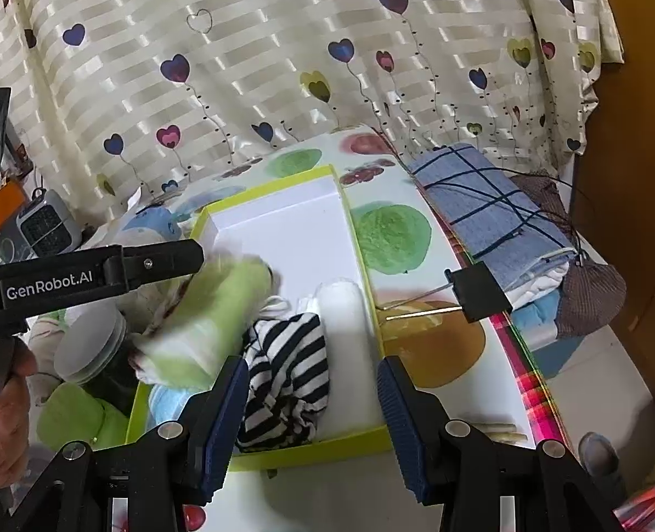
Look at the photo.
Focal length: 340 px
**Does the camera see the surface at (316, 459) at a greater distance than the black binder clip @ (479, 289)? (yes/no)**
No.

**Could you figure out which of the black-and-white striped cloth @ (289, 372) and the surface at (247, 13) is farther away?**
The surface at (247, 13).

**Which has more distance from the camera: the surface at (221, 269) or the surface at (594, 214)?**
The surface at (594, 214).

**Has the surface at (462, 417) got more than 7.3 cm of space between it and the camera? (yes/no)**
Yes.

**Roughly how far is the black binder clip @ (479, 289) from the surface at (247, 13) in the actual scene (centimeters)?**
60.6 cm.

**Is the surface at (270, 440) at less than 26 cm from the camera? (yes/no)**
Yes.

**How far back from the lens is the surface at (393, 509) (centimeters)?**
12.5 cm.

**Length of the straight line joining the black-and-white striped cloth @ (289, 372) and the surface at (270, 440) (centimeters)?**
3.4 cm.

